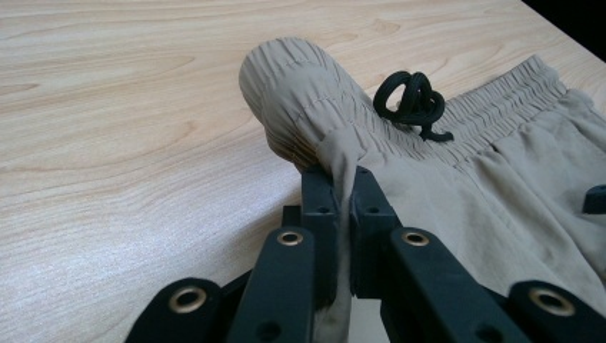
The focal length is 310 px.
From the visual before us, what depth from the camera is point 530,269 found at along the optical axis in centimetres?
19.9

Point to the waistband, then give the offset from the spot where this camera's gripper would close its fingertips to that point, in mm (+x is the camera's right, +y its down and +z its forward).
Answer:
[293,92], offset (-13, -36, -2)

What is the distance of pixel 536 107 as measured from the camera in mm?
315

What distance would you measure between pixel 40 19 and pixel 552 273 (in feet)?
1.29

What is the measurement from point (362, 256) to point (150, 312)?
5.0 cm

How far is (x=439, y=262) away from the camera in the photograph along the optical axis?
0.06 metres

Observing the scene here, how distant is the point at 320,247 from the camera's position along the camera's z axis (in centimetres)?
8.1

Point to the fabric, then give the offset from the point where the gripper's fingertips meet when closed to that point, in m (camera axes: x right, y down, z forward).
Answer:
[343, 172], offset (0.003, -0.007, -0.015)

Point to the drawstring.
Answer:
[413,100]

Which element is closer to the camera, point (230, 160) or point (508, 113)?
point (230, 160)

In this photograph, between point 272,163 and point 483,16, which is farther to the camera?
point 483,16

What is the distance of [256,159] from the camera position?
0.20m

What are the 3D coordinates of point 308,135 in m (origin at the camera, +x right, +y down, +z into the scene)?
(0.002, -0.013, 0.110)

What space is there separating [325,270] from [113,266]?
0.389 feet

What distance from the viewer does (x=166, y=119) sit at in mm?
200

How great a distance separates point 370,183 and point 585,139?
1.086 feet

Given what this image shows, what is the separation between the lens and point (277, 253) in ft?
0.22

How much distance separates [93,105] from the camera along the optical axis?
0.630ft

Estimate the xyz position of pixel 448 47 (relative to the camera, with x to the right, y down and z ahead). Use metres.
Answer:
(0.162, -0.138, 0.344)
